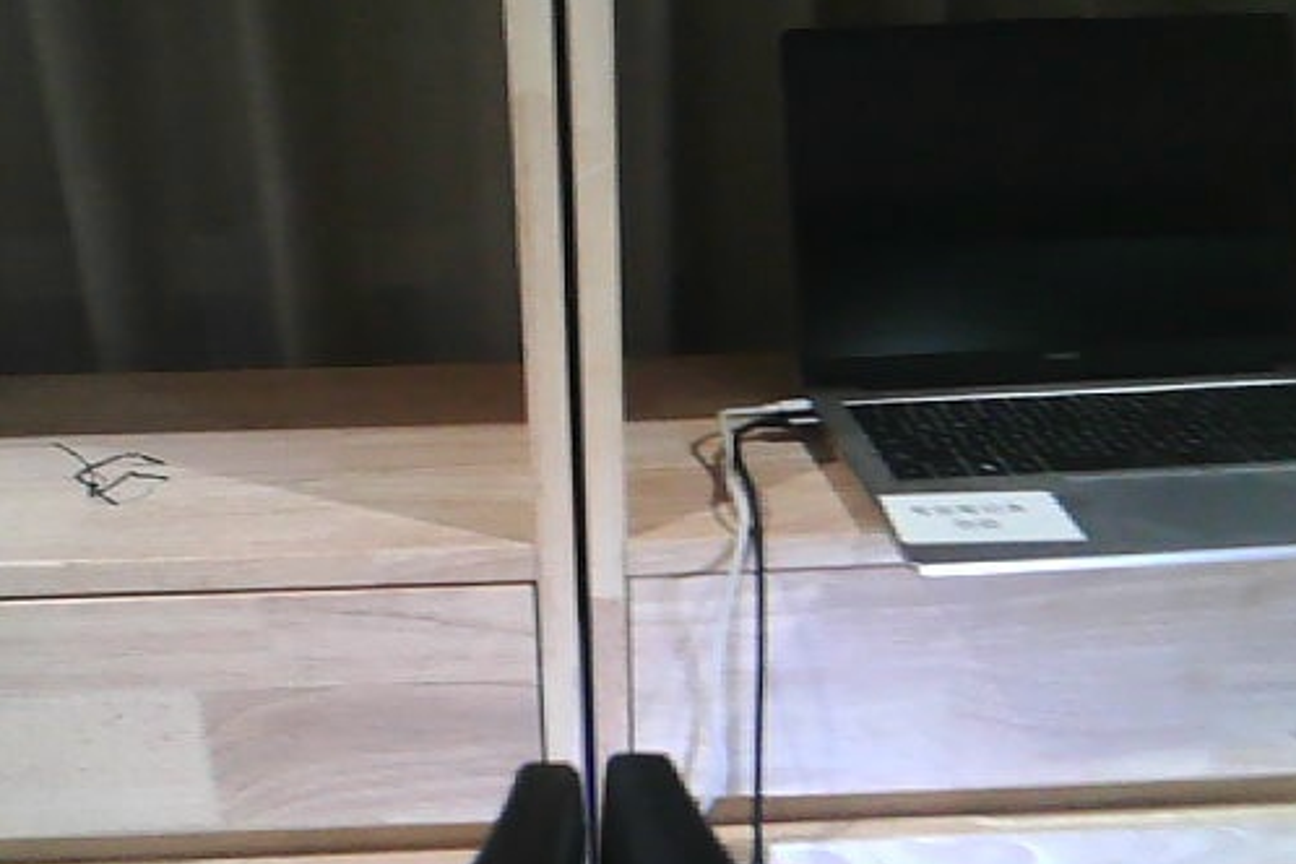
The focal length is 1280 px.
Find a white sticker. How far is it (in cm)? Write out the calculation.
Position in the image: (925, 516)
Endpoints: (891, 520), (1071, 515)
Span in the image = sqrt((1071 - 891)^2 + (520 - 515)^2) = 180 px
Real span: about 8.2 cm
Depth = focal length * real span / span in the image = 1280 * 8.2 / 180 = 58.3 cm
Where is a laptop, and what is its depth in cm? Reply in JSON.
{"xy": [1057, 318], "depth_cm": 76.1}
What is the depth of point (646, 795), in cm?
10.8
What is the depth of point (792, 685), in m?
0.636
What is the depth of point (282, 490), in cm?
67.1
